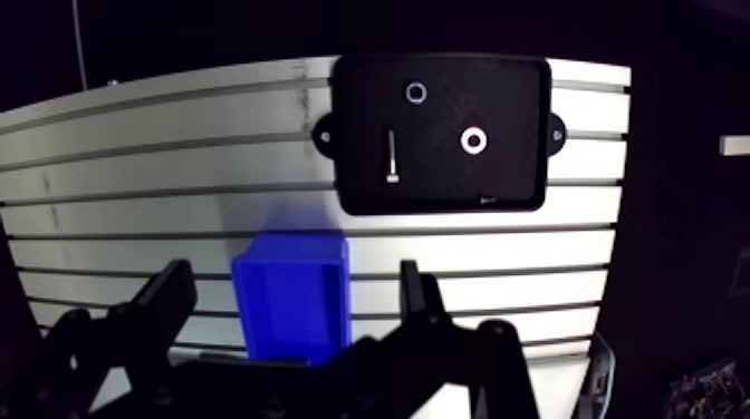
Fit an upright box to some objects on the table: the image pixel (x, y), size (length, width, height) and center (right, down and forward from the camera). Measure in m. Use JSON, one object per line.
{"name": "black tray", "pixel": [412, 133], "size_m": [0.204, 0.148, 0.016], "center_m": [0.064, -0.069, 0.389]}

